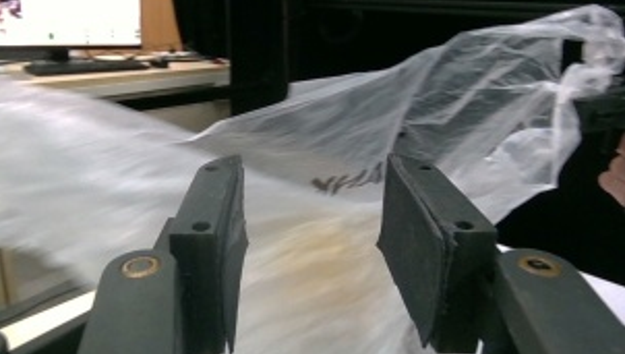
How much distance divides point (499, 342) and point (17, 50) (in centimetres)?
187.9

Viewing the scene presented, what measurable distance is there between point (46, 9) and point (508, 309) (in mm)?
1908

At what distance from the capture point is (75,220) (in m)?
0.14

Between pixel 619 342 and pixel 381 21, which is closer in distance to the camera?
pixel 619 342

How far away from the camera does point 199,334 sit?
72 millimetres

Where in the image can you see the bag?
[456, 112]

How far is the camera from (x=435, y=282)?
0.08m

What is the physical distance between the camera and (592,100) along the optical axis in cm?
30.4

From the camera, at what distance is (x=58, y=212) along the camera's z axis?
0.14m

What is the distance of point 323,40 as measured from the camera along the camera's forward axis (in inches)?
70.53

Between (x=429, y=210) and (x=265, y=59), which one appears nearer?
(x=429, y=210)

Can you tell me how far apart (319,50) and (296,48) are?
0.371 ft

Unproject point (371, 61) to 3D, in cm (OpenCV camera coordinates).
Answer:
(21.9, -43.9, 171.6)

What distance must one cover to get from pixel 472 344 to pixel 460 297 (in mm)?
10

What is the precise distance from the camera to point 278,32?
1.66 metres

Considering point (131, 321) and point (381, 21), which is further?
point (381, 21)

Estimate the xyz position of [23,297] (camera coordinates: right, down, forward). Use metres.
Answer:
(-1.040, 0.434, 1.534)

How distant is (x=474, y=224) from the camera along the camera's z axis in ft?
0.25
